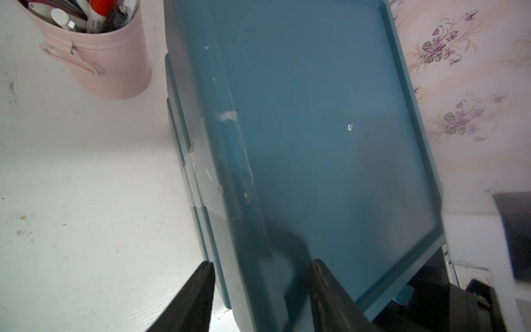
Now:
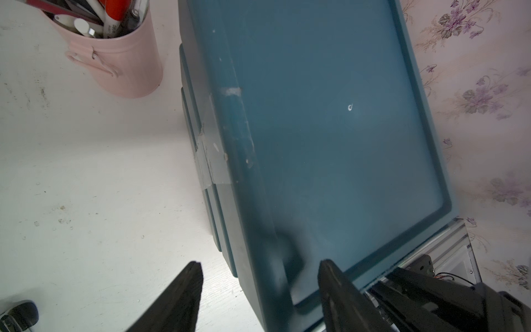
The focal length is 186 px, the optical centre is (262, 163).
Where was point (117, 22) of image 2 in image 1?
[102, 18]
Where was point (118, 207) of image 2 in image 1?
[90, 218]
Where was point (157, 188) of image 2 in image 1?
[137, 197]
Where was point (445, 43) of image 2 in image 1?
[427, 68]
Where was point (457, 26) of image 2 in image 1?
[438, 53]
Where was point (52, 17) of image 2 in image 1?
[26, 5]
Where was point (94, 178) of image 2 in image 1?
[64, 184]
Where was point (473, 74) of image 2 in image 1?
[453, 98]
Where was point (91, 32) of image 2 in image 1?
[71, 25]
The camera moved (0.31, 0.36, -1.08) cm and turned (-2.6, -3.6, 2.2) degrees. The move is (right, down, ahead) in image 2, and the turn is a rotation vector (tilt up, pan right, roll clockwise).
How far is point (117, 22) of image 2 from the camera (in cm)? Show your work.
Match in image 1: (102, 18)
Lens distortion: small, but non-square pixels can throw off triangulation
Estimated depth: about 18.8 cm
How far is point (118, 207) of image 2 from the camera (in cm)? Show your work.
Match in image 1: (90, 218)
Lens distortion: small
Corrected for the turn = (90, 218) rotated by (2.6, 3.6, -2.2) degrees = (114, 212)
Shift in y = 212 - 207 = 5 px, too small to triangulate
Estimated depth: about 25.3 cm
